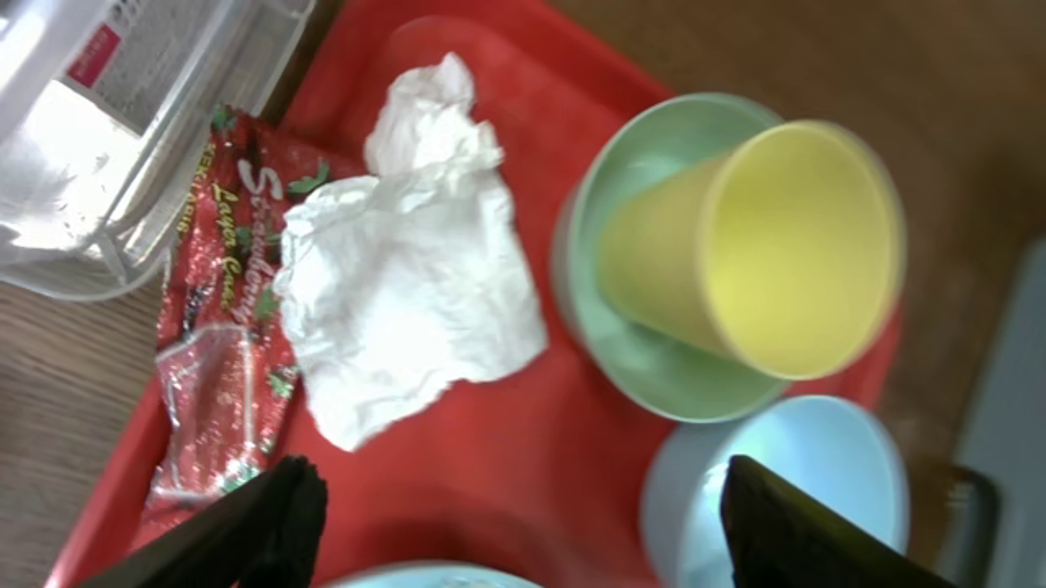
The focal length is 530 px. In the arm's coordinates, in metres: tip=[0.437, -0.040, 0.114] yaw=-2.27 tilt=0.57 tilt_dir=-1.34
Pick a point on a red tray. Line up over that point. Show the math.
Red tray: pixel (496, 484)
Spot straight below the gripper: (422, 388)
Error right in the image ≈ 0.034 m
Error up in the image ≈ -0.046 m
Image right, in the arm's axes = (cos(yaw), sin(yaw)) = (cos(-2.27), sin(-2.27)) = (-0.644, -0.765)
Image up, in the arm's axes = (-sin(yaw), cos(yaw)) = (0.765, -0.644)
Move = error right × image right + error up × image up = 0.034 × (-0.644, -0.765) + (-0.046) × (0.765, -0.644) = (-0.057, 0.004) m
Goal = tip + move = (0.437, -0.040) + (-0.057, 0.004) = (0.380, -0.036) m
Distance to move = √((-0.057)² + 0.004²) = 0.057 m
Lined up already (within 0.02 m)? 0.057 ≥ 0.02, so no
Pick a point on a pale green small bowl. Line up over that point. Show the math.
Pale green small bowl: pixel (688, 384)
Spot straight below the gripper: (422, 388)
Error right in the image ≈ 0.106 m
Error up in the image ≈ -0.003 m
Image right, in the arm's axes = (cos(yaw), sin(yaw)) = (cos(-2.27), sin(-2.27)) = (-0.644, -0.765)
Image up, in the arm's axes = (-sin(yaw), cos(yaw)) = (0.765, -0.644)
Move = error right × image right + error up × image up = 0.106 × (-0.644, -0.765) + (-0.003) × (0.765, -0.644) = (-0.071, -0.079) m
Goal = tip + move = (0.437, -0.040) + (-0.071, -0.079) = (0.366, -0.119) m
Distance to move = √((-0.071)² + (-0.079)²) = 0.106 m
Lined up already (within 0.02 m)? 0.106 ≥ 0.02, so no
